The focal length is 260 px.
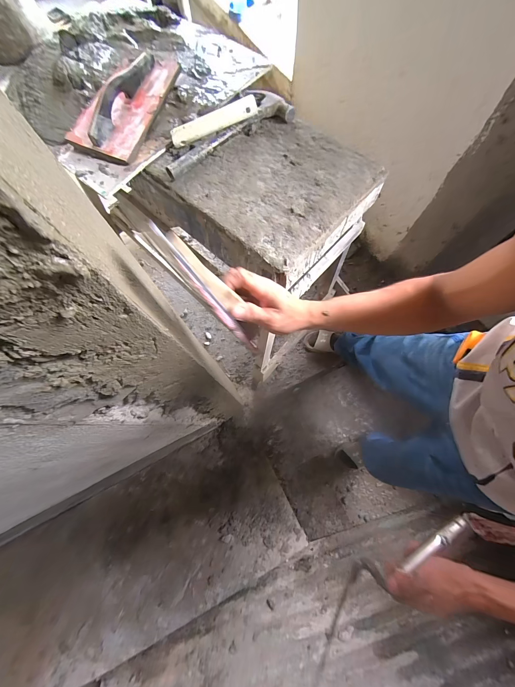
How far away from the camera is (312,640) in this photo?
0.972 metres

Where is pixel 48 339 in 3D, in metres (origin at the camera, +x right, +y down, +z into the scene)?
(-0.148, -0.003, 0.186)

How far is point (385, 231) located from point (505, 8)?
0.665 meters

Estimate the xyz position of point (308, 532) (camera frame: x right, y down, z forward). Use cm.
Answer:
(20.7, 76.7, 107.0)

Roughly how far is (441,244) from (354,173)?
25.26 inches

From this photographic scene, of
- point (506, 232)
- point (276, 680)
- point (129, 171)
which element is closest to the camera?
point (129, 171)

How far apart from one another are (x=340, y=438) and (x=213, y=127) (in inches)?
46.82

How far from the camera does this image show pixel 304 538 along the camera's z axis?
1.057 m

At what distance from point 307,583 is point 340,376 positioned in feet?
2.718

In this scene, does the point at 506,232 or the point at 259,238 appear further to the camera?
the point at 506,232

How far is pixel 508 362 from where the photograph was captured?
0.974 feet

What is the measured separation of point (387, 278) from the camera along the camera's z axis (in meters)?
1.358

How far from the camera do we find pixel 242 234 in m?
0.519

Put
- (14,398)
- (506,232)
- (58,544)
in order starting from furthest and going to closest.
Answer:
(58,544) > (506,232) > (14,398)

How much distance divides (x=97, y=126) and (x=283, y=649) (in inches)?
66.74

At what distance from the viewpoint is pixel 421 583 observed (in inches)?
13.05

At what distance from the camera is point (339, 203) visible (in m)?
0.528

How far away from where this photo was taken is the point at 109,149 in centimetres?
56.6

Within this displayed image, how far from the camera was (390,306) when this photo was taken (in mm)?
352

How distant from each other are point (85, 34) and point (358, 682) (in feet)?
6.946

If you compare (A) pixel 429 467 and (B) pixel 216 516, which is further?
(B) pixel 216 516

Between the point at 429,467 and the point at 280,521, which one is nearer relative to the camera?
the point at 429,467

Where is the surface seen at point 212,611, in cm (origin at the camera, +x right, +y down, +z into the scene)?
(-17.1, 102.2, 100.3)
